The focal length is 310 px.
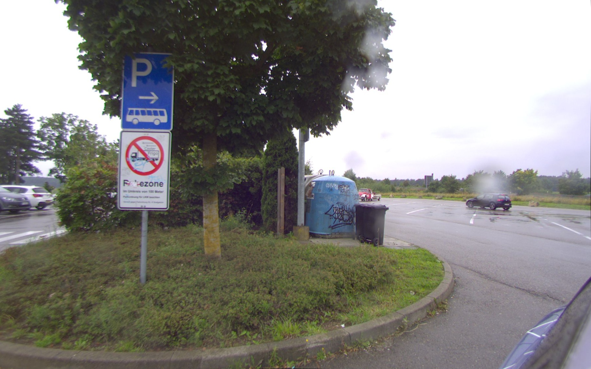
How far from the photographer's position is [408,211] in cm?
1974

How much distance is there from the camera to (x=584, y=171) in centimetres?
7647

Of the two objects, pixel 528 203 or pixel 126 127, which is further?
pixel 528 203

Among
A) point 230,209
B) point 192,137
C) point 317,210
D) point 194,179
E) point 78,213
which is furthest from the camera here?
point 230,209

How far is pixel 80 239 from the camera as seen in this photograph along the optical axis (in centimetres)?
619

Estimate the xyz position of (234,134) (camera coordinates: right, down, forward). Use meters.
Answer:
(-0.81, -0.63, 4.31)

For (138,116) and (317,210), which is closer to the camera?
(138,116)

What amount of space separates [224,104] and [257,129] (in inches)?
23.0

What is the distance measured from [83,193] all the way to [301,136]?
556cm

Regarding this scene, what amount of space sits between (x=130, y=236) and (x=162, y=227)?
4.68 ft

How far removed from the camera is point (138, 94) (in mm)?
3568

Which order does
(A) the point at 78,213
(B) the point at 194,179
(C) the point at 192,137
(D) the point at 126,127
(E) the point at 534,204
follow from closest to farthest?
(A) the point at 78,213
(D) the point at 126,127
(B) the point at 194,179
(C) the point at 192,137
(E) the point at 534,204

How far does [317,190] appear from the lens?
8179mm

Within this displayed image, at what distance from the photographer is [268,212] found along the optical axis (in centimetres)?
822

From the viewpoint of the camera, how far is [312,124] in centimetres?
564

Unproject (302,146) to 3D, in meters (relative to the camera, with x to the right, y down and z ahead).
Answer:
(0.29, -0.87, 8.01)

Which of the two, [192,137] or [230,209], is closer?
[192,137]

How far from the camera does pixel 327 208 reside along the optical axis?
7989 millimetres

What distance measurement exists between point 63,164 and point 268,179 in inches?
218

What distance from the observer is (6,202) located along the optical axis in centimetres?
1536

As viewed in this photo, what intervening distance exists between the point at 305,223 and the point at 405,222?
652 centimetres

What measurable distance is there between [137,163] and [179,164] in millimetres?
1567

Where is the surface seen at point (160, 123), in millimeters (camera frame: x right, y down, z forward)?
(-1541, -651, 3596)
